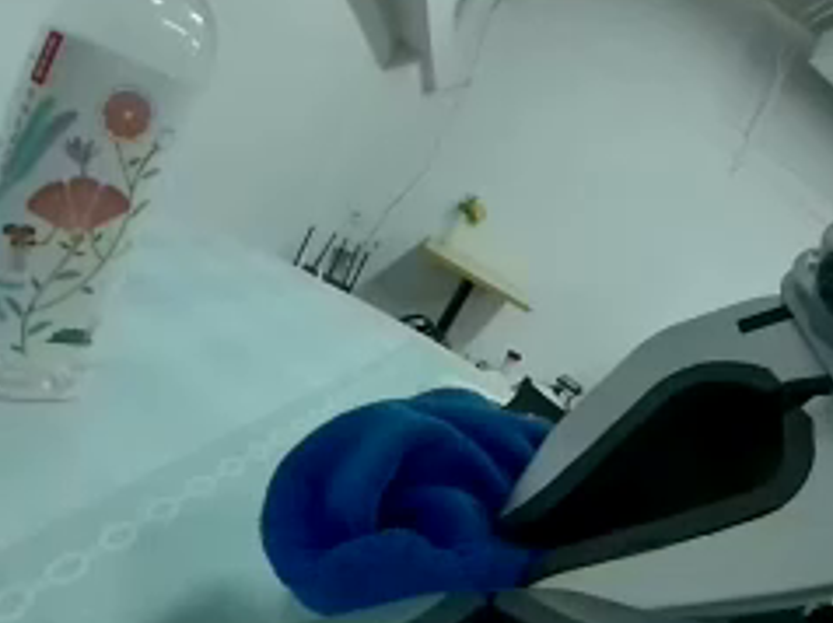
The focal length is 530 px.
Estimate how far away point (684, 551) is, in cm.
11.5
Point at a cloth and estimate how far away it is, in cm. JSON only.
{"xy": [383, 505], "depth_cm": 13.3}
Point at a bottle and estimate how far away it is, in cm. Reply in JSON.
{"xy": [117, 68], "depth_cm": 16.8}
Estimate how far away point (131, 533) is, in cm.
18.2
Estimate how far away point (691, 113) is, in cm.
284.7
